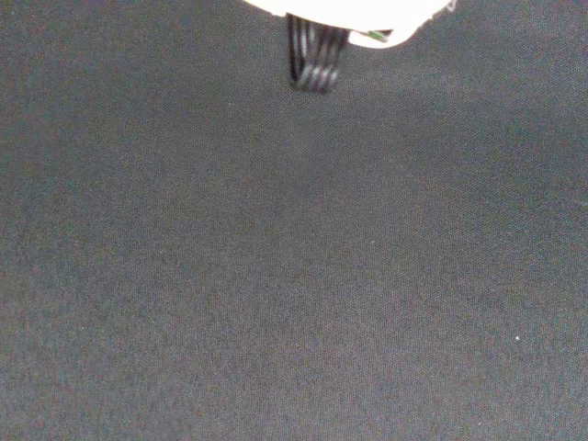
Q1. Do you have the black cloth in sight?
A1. Yes.

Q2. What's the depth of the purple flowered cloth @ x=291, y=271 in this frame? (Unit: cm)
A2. Purple flowered cloth not visible.

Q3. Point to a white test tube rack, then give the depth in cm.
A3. No white test tube rack in view.

